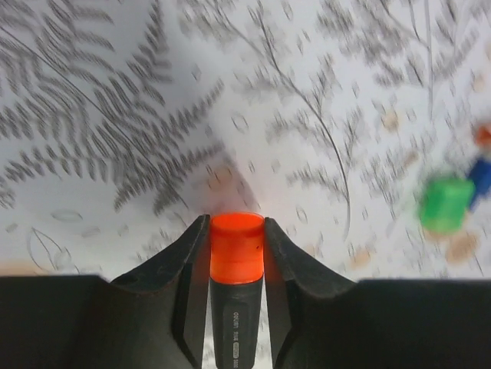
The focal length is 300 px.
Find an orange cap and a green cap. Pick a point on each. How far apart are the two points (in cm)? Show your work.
Orange cap: pixel (238, 232), depth ~ 13.5 cm
Green cap: pixel (449, 195), depth ~ 18.2 cm
Difference in the image plane ~ 13.0 cm
Depth difference = 18.2 - 13.5 = 4.7 cm
Total distance = sqrt(difference in the image plane**2 + depth difference**2) = sqrt(13.0**2 + 4.7**2) = 13.8 cm
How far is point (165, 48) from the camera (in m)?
0.122
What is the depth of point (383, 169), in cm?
17.9
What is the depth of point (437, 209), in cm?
18.7
